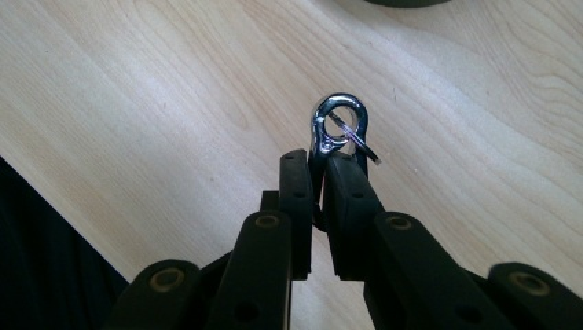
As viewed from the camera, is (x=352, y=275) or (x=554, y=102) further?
(x=554, y=102)

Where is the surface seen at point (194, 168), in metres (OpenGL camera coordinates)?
(-0.062, -0.002, -0.193)

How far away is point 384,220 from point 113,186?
187 millimetres

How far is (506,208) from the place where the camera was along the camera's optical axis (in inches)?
7.46

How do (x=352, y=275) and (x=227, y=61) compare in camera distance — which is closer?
(x=352, y=275)

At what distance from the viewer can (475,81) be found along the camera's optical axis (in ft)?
0.591

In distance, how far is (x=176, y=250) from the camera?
201mm

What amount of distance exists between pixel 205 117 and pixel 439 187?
0.507 feet

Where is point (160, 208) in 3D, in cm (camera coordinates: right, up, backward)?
(-8.7, -2.9, -19.7)

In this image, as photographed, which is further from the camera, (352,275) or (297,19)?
(297,19)

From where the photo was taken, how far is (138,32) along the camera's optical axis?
183 millimetres

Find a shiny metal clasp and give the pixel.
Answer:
(337, 127)

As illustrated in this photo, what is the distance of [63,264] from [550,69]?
354mm

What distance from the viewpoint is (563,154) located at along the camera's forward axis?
18.4cm

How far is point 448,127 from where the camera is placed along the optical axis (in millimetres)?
184

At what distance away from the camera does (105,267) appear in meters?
0.220

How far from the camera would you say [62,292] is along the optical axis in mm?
226

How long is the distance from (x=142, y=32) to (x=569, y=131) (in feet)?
0.885
